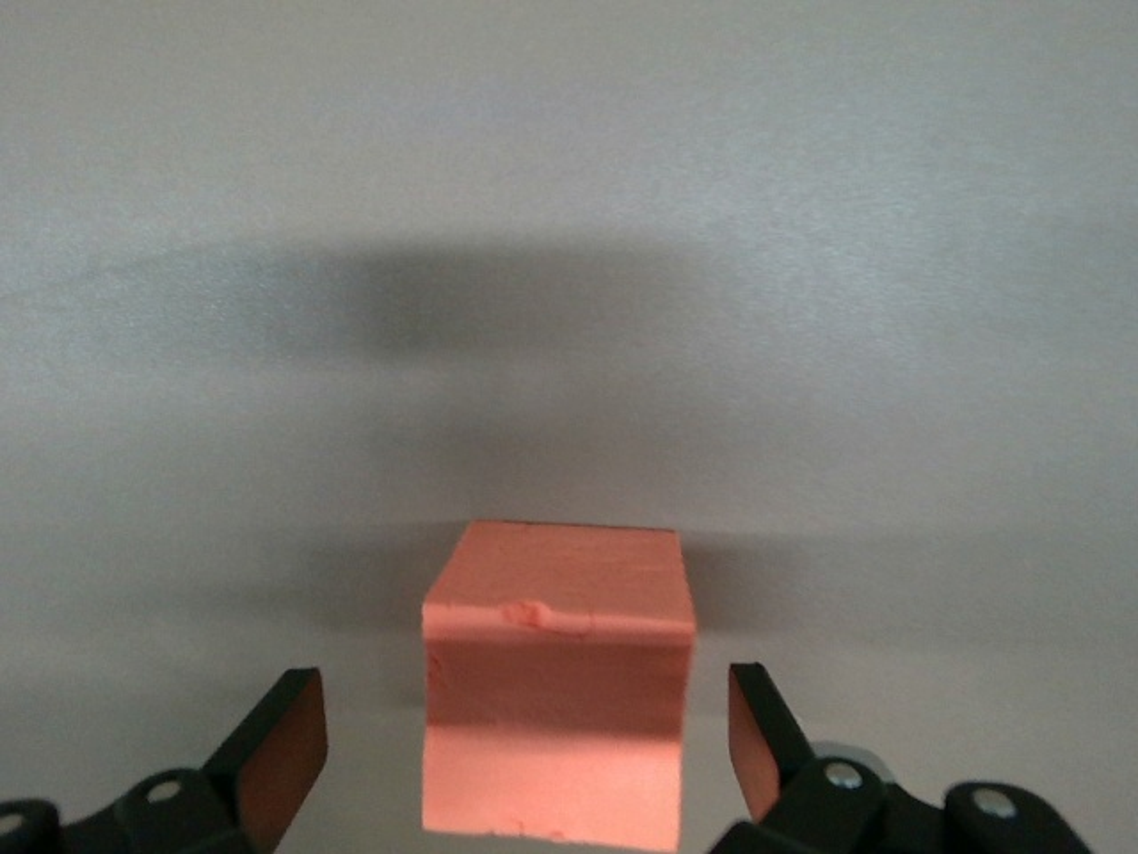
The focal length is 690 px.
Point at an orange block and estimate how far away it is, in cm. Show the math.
Position in the image: (559, 627)
Edge pixels: (427, 672), (684, 692)
Apparent span = sqrt((684 - 427)^2 + (692 - 672)^2) = 258 px
True span: about 6.0 cm
Depth = focal length * true span / apparent span = 690 * 6.0 / 258 = 16.0 cm
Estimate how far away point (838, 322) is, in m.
0.189
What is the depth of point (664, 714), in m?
0.158
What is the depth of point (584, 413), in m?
0.201
